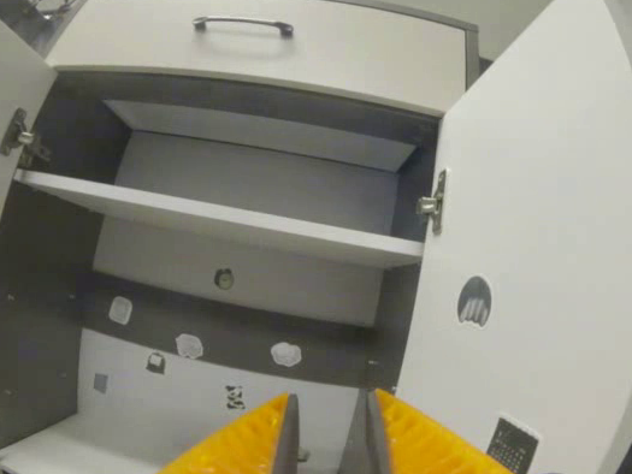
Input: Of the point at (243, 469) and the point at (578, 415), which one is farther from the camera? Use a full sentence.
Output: In this photo, of the point at (578, 415) and the point at (243, 469), the more distant one is the point at (578, 415).
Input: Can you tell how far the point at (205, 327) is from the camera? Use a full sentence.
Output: Relative to the camera, the point at (205, 327) sits at a depth of 60.7 centimeters.
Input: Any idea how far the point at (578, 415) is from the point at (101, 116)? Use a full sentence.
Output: The point at (578, 415) and the point at (101, 116) sit about 66.7 centimeters from each other.
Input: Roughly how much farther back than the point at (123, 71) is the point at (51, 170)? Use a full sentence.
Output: How much farther the point at (51, 170) is than the point at (123, 71) from the camera: 6.8 centimeters.
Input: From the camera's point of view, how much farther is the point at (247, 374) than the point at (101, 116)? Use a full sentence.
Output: Taking the point at (101, 116) as the reference, the point at (247, 374) is farther away by 8.1 centimeters.
